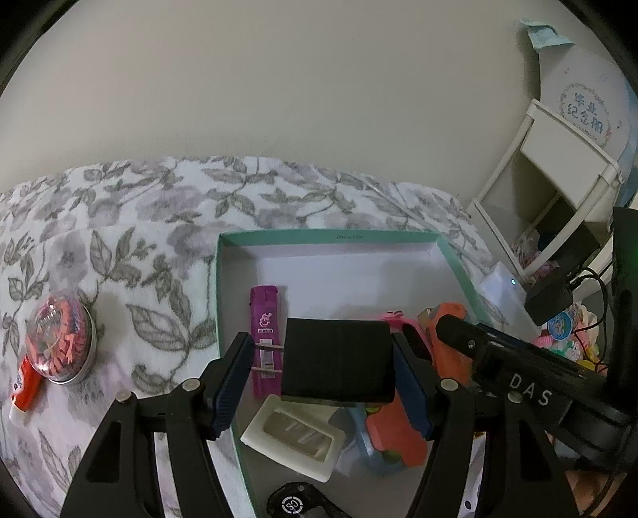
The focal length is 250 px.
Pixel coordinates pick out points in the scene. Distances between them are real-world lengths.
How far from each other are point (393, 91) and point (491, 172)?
280mm

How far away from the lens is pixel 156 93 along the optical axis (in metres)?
0.199

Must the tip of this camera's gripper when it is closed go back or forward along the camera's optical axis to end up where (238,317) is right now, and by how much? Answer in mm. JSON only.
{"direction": "forward", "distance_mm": 34}

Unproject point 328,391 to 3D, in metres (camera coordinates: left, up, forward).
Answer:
(-0.004, -0.049, 0.094)

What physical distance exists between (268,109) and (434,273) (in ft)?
0.933

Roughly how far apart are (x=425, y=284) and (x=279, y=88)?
290 mm

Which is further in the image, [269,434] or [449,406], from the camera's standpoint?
[269,434]

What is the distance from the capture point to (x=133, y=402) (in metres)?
0.056

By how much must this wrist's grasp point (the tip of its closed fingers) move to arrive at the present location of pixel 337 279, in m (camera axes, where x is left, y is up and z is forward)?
(-0.017, 0.030, 0.076)

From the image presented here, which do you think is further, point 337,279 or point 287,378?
point 337,279

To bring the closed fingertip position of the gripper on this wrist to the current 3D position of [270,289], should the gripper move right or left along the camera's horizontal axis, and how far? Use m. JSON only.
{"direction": "left", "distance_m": 0.034}

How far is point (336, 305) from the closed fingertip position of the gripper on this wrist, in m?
0.064

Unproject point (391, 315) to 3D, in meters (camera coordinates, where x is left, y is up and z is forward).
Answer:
(-0.056, -0.032, 0.180)

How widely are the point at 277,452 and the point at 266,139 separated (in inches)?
13.34

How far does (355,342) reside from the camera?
0.103 metres

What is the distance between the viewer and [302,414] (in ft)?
0.384

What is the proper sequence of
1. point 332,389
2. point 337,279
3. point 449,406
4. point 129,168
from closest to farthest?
point 449,406 → point 332,389 → point 337,279 → point 129,168

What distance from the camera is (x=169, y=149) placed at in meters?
0.261

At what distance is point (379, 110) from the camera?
0.914 feet

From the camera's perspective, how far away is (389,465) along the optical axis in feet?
0.357

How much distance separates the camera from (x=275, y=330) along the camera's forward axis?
15.7cm

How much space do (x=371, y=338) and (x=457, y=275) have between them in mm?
175

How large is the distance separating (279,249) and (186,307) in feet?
0.288

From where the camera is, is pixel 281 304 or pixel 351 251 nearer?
pixel 281 304

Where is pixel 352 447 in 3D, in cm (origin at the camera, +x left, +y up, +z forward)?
(-2.2, -11.2, 12.9)

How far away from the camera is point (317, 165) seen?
32.9 cm

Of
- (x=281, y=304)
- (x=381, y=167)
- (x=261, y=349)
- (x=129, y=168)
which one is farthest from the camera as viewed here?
(x=381, y=167)
